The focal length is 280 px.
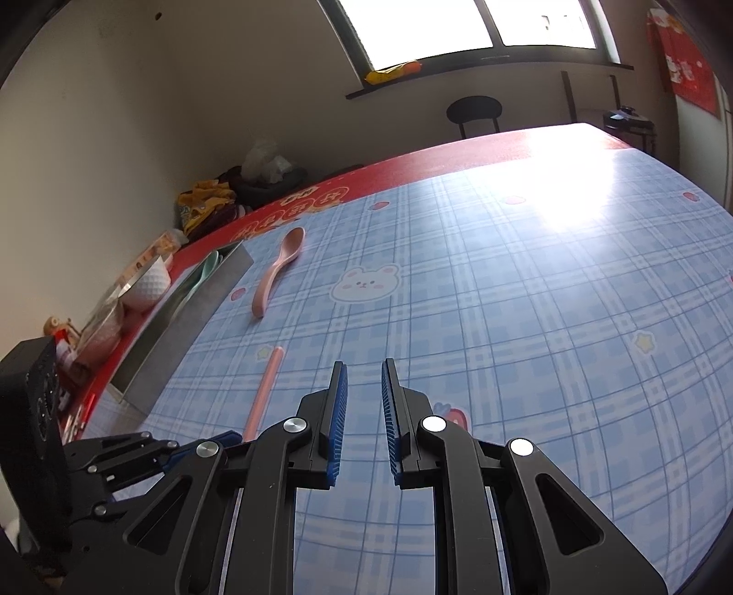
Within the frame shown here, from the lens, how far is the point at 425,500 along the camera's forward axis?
0.351 ft

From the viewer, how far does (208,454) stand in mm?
63

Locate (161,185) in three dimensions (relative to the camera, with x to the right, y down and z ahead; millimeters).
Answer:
(-853, -510, 912)

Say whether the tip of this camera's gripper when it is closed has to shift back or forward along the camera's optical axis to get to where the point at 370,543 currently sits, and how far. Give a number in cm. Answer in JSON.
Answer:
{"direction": "back", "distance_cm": 3.1}

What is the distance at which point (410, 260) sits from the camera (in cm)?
25.1

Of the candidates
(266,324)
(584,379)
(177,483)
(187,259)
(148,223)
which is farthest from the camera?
(148,223)

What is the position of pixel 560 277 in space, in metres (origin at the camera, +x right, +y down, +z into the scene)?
(0.143, -0.019, 0.166)

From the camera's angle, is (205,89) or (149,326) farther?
(205,89)

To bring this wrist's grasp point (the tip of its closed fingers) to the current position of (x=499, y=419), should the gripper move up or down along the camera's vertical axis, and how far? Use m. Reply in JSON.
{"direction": "down", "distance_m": 0.022}

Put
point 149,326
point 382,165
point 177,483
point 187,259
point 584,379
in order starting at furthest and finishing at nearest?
point 187,259
point 382,165
point 149,326
point 584,379
point 177,483

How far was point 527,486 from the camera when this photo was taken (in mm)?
47

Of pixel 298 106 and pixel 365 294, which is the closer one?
pixel 365 294

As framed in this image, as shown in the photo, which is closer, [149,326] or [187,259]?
[149,326]

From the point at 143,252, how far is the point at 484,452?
3.353 feet

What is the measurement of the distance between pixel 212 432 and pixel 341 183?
1.671 ft

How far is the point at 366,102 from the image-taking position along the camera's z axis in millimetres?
1022

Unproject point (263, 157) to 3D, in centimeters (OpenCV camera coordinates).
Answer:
(-41.7, -62.5, 103.8)

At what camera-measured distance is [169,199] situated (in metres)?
0.951

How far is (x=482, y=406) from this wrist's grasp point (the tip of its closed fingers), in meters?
0.064

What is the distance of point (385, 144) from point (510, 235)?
113.8 cm

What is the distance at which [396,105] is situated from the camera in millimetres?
1014

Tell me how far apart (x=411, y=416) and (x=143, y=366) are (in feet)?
0.972

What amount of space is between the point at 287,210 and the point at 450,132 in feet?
3.105

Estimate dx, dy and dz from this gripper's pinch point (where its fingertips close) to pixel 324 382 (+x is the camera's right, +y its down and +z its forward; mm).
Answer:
(-26, 17, 57)

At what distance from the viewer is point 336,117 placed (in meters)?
1.080

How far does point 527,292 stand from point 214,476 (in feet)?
0.648

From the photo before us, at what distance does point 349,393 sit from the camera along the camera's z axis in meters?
0.171
